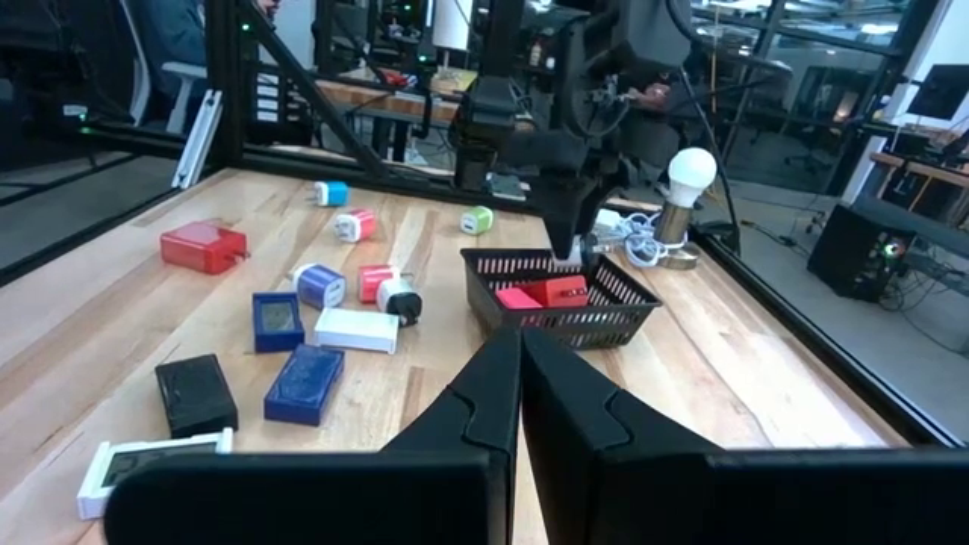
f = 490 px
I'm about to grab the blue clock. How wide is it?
about 34 mm
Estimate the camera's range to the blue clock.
about 371 mm
